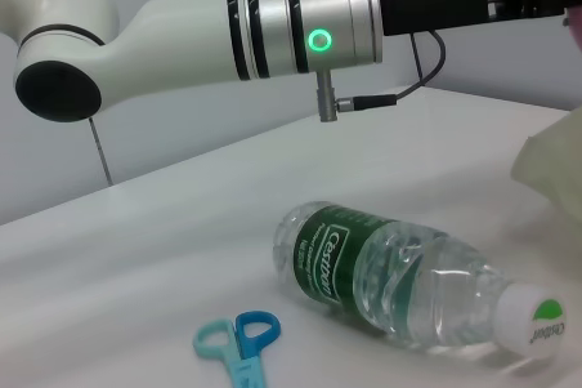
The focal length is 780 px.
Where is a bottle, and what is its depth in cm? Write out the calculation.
Position in the image: (411, 279)
Edge pixels: (394, 336), (444, 232)
Apparent size = √((444 - 394)² + (336 - 232)²) = 115 px
Real size ≈ 6.1 cm
Distance = focal length · real size / apparent size = 780 · 6.1 / 115 = 41.4 cm
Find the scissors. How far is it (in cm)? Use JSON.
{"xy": [240, 355], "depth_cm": 44.8}
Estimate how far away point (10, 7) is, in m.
0.479
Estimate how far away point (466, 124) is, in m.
0.764
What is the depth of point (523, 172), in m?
0.473
